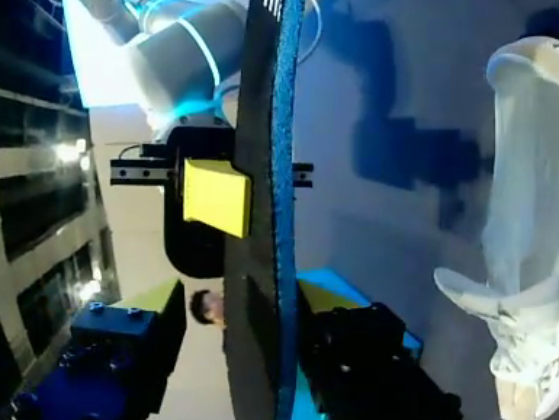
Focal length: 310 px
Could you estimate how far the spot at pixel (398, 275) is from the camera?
about 43.9 cm
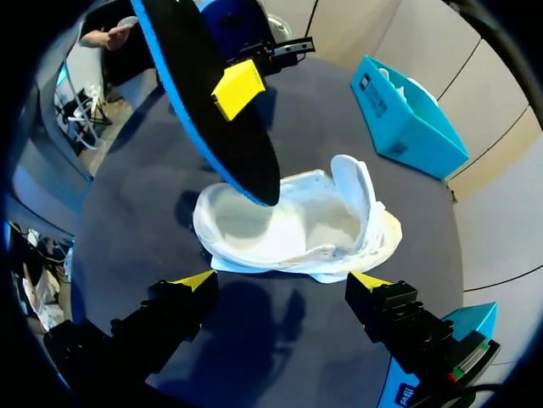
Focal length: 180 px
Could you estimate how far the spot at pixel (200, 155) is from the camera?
about 28.2 cm
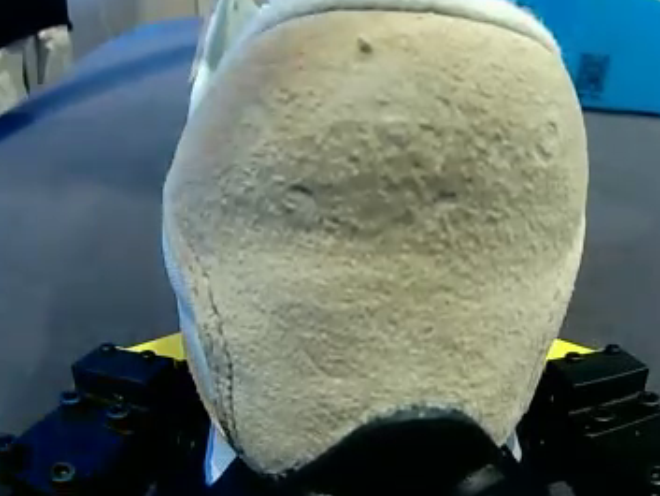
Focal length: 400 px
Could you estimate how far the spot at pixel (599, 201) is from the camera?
about 20.9 cm
